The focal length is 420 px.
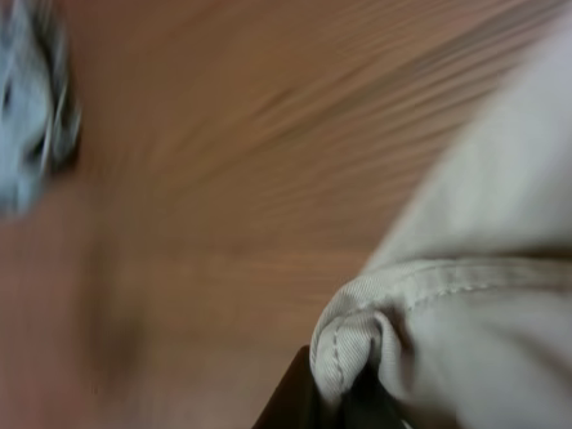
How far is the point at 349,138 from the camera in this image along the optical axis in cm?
27.7

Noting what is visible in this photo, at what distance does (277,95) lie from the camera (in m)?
0.316

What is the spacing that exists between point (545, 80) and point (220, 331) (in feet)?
1.071

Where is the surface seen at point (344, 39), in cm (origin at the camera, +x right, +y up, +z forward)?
(3.9, 11.5, 27.1)

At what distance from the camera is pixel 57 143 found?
526mm

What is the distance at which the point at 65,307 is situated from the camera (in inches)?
24.93

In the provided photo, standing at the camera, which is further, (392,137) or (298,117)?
(298,117)

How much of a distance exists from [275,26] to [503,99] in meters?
0.175

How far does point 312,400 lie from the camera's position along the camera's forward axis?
0.069m

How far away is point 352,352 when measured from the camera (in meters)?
0.086

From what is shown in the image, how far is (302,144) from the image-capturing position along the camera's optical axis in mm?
305

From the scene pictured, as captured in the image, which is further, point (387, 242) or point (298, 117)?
point (298, 117)

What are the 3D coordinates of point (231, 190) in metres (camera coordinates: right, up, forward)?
(-0.045, 0.021, 0.363)

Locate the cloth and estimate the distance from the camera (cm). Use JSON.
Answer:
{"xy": [552, 219], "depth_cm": 20.0}

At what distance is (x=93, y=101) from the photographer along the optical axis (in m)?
0.506

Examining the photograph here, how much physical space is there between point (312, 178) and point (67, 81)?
0.395m

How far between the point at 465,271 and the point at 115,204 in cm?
40.3

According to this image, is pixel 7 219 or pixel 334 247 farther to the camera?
pixel 7 219
